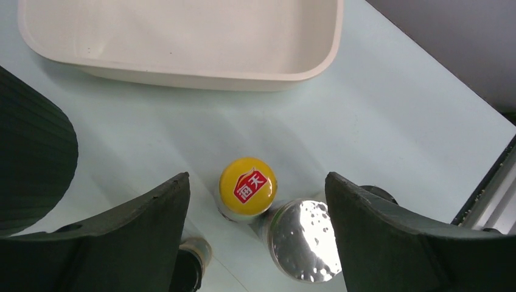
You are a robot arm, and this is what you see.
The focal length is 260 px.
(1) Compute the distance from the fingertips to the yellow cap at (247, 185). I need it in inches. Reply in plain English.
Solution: The fingertips are 0.3 in from the yellow cap at (247, 185).
